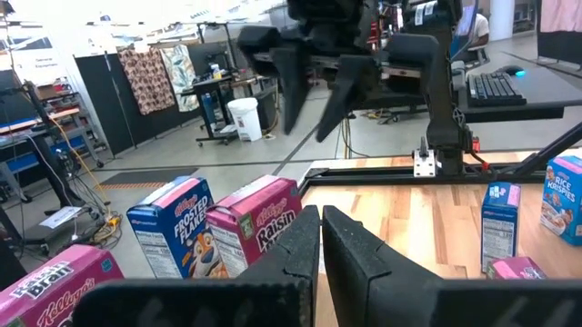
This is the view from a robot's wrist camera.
Q: which is deeper pixel (39,119) or pixel (326,220)
Return JSON.
A: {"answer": "pixel (39,119)"}
Q: From where this photo was taken, how far away is pixel (529,46) (m)? Return JSON.
A: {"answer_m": 5.21}
Q: Less than 4 m from the camera: is that where pixel (123,236) is? Return JSON.
A: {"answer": true}
Q: What is the true 3D distance from pixel (326,220) to pixel (529,46) (m)? Return JSON.
A: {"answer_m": 6.98}
Q: How far away from the viewer does pixel (438,218) sit (m)? Return JSON.
A: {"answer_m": 0.60}
Q: Pixel (21,260) is how far from the camera (m)? Return JSON.
A: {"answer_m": 2.34}
Q: what depth is pixel (287,210) at
(Unit: m) Return JSON.
A: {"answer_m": 0.26}
